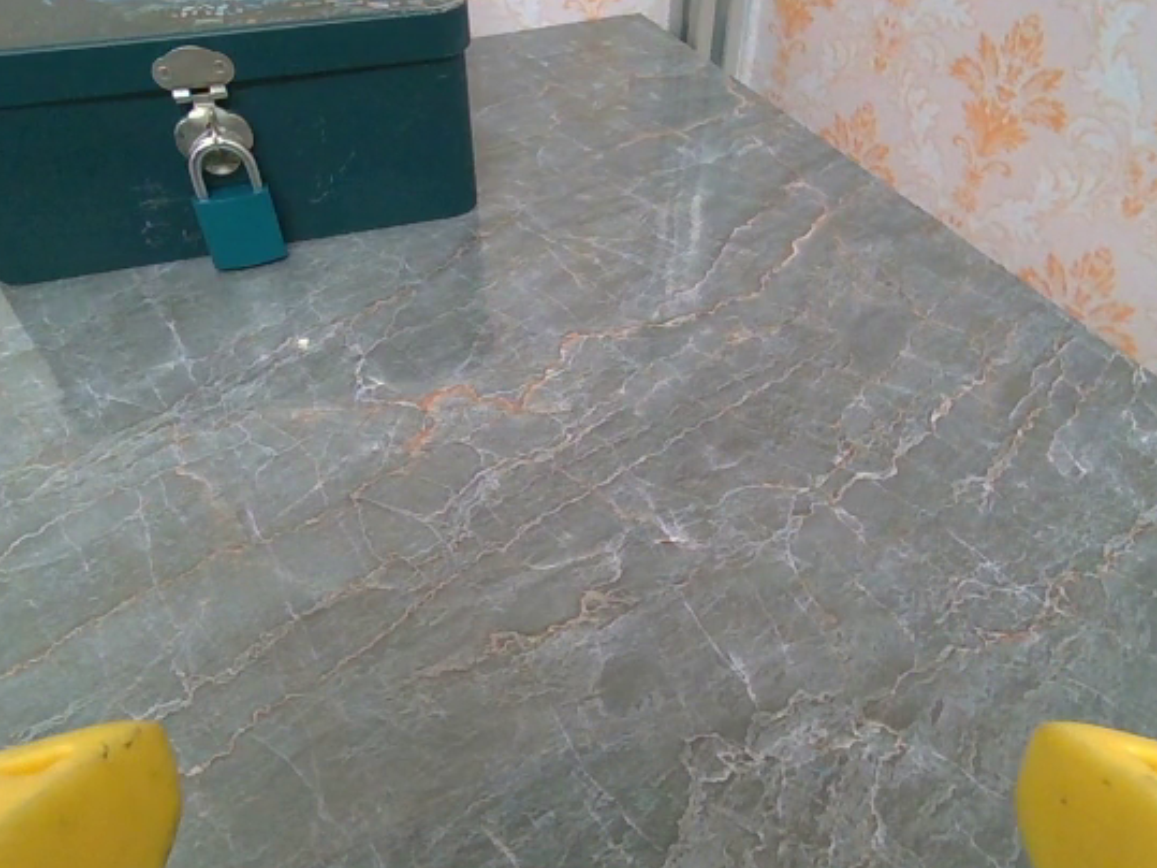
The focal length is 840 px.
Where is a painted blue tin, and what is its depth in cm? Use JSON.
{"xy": [31, 175], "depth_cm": 25.7}
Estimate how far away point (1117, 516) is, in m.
0.22
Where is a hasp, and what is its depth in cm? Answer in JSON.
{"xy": [198, 71], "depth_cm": 25.0}
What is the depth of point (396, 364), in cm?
25.6
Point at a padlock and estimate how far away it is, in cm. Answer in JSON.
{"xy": [237, 213], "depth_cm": 27.6}
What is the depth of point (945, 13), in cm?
34.8
